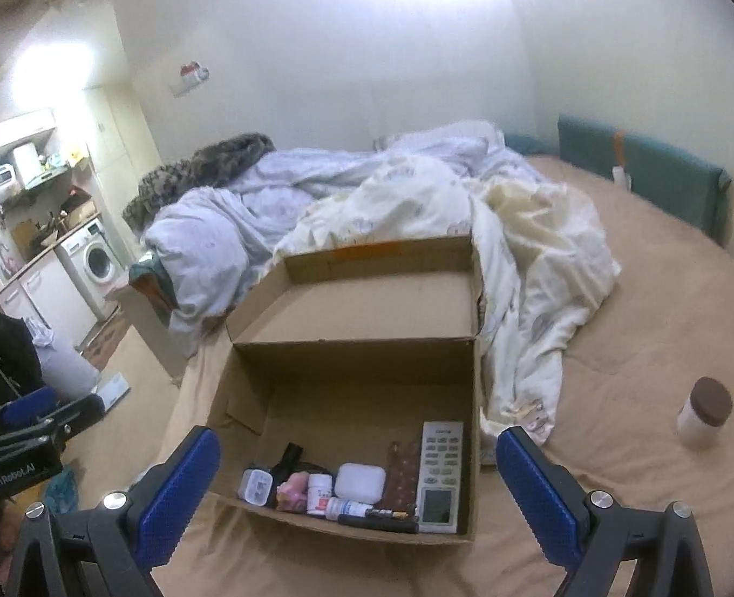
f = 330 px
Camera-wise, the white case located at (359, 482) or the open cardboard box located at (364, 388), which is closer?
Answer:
white case
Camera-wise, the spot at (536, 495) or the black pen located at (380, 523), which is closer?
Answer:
spot at (536, 495)
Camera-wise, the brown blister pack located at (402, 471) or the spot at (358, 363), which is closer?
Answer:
brown blister pack located at (402, 471)
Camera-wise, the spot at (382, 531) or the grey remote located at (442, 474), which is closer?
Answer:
spot at (382, 531)
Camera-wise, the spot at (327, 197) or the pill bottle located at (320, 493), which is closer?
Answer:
pill bottle located at (320, 493)
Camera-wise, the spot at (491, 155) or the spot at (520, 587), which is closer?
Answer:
spot at (520, 587)
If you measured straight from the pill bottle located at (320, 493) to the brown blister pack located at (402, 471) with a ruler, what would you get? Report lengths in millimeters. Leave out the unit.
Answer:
94
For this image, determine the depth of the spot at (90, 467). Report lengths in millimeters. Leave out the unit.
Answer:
959
